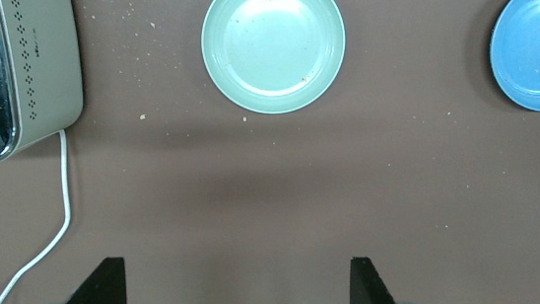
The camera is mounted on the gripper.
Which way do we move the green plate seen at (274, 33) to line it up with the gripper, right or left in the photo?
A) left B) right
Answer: A)
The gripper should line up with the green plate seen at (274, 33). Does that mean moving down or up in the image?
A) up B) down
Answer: A)
